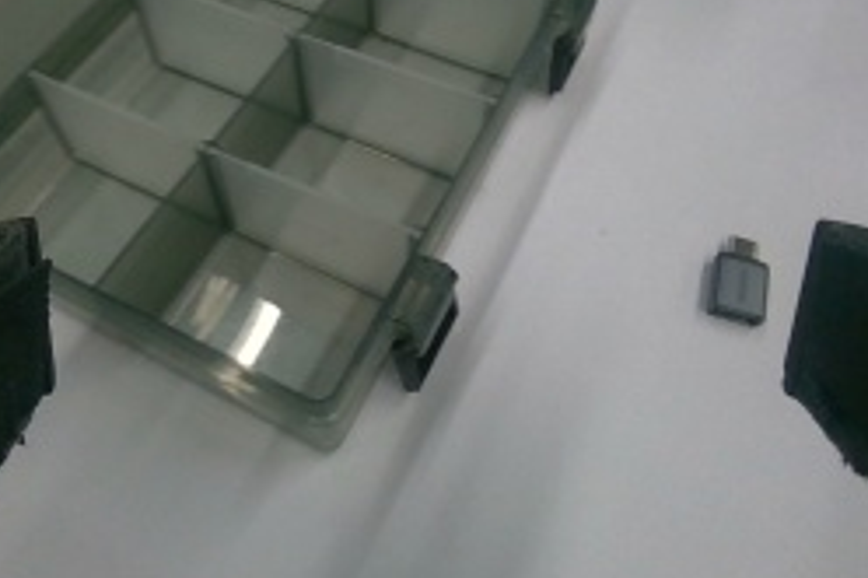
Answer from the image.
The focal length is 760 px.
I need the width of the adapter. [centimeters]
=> 1.7cm
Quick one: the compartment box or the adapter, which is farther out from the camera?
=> The compartment box
